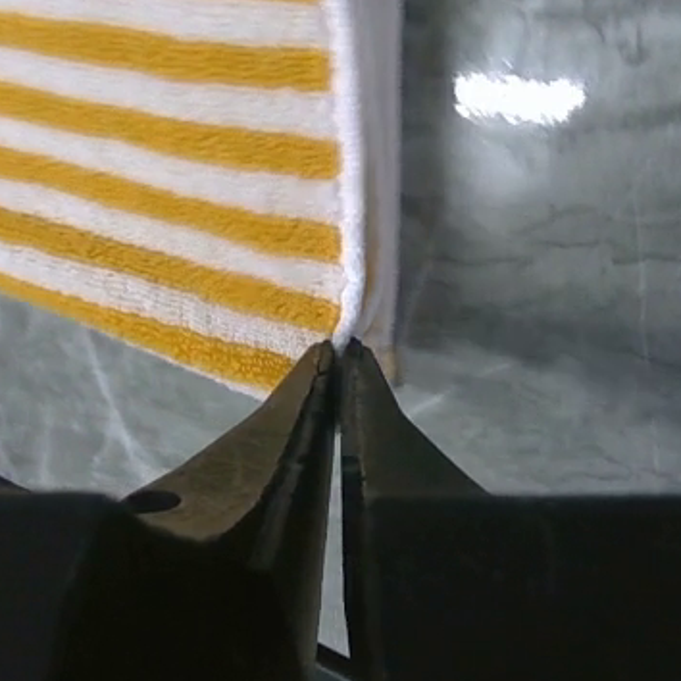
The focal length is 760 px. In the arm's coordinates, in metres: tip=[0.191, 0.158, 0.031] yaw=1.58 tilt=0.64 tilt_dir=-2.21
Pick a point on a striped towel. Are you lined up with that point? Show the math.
Striped towel: at (68, 54)
Going straight down, the gripper lands at: (388, 317)
Offset right in the picture ≈ -0.084 m
Offset up in the picture ≈ 0.048 m
Picture right, in the arm's axes = (cos(yaw), sin(yaw)) = (cos(1.58), sin(1.58)) = (-0.009, 1.000)
Picture up, in the arm's axes = (-sin(yaw), cos(yaw)) = (-1.000, -0.009)
Move = offset right * picture right + offset up * picture up = -0.084 * (-0.009, 1.000) + 0.048 * (-1.000, -0.009) = (-0.047, -0.084) m
New position = tip + move = (0.191, 0.158) + (-0.047, -0.084) = (0.144, 0.074) m
Distance to move = sqrt((-0.047)^2 + (-0.084)^2) = 0.096 m
Lined up (within 0.02 m)? 0.096 >= 0.02, so no
